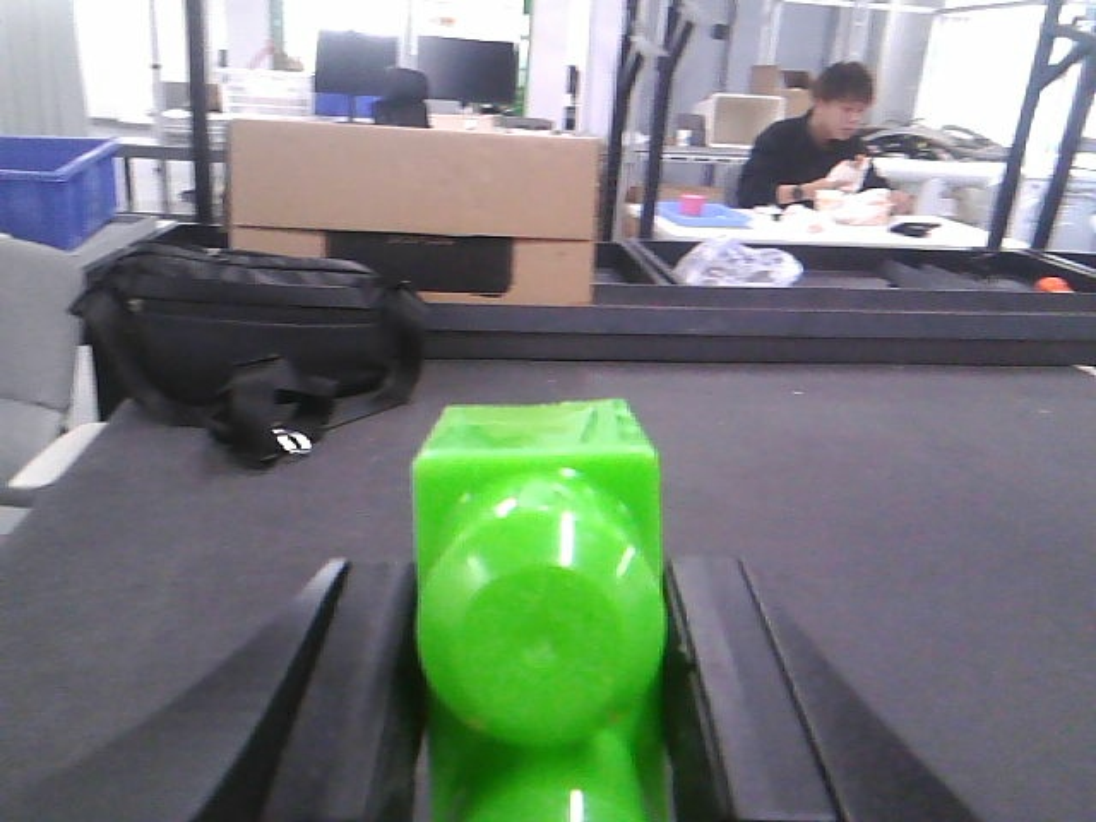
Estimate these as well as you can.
Query: From the camera's point of view, which is nearer: the glossy green block or the blue bin at (59,196)?
A. the glossy green block
B. the blue bin
Result: A.
Query: What's the physical length of the cardboard box at (497,209)?
A. 44 cm
B. 65 cm
Result: A.
Query: How wide is the cardboard box at (497,209), so I know how far to open the claw?
A. 16 cm
B. 8 cm
C. 4 cm
Result: A.
Query: Need depth of the cardboard box at (497,209) from the camera.
A. 104 cm
B. 49 cm
C. 220 cm
Result: A.
